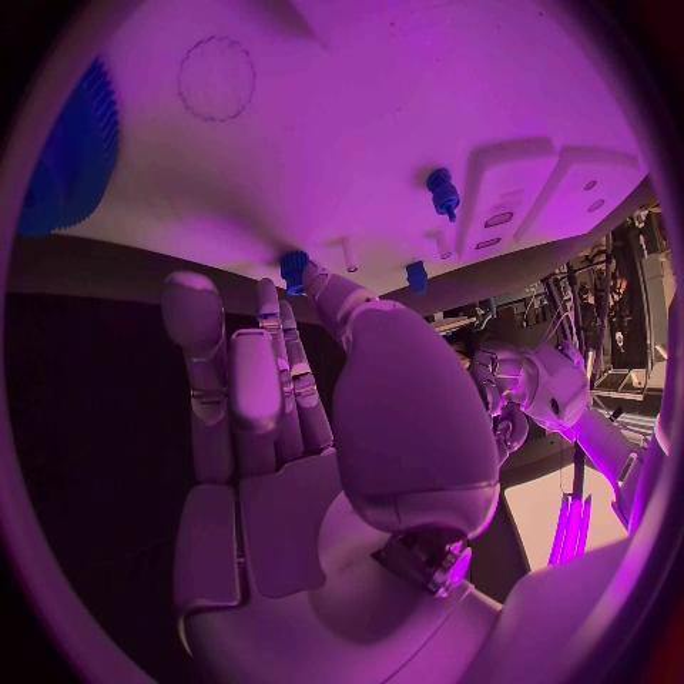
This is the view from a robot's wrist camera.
- the surface at (348, 242) vs the surface at (433, 160) nearer camera: surface at (433, 160)
- the surface at (281, 204) to the surface at (433, 160) dist (millimeters): 75
- closer to camera (the surface at (448, 205) vs the surface at (418, 224)): surface at (448, 205)
